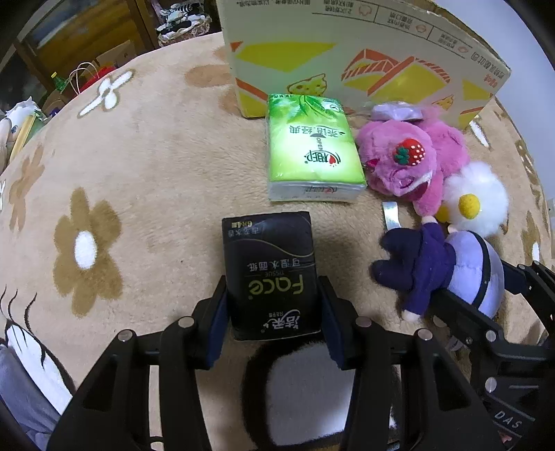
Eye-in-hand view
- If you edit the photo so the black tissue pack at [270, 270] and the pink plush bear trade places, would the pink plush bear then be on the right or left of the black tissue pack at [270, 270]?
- Left
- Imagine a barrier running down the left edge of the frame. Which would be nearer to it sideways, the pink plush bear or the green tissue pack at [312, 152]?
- The green tissue pack
